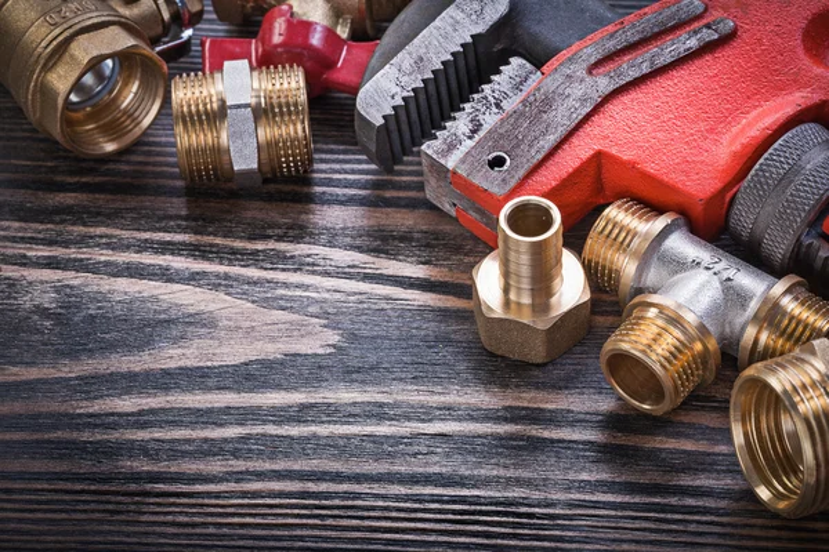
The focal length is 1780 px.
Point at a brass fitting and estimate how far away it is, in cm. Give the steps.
Position in the image: (531, 287)
Endpoints: (528, 198), (534, 363)
Apparent size = sqrt((534 - 528)^2 + (363 - 198)^2) = 165 px
Actual size ≈ 3.6 cm
Depth = focal length * actual size / apparent size = 1780 * 3.6 / 165 = 38.8 cm
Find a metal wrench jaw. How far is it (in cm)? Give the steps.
Position in the image: (471, 134)
Endpoints: (430, 200), (520, 58)
Apparent size = sqrt((520 - 430)^2 + (200 - 58)^2) = 168 px
Actual size ≈ 3.9 cm
Depth = focal length * actual size / apparent size = 1780 * 3.9 / 168 = 41.3 cm
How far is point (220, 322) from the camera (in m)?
0.402
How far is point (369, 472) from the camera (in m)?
0.375
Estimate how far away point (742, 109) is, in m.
0.392
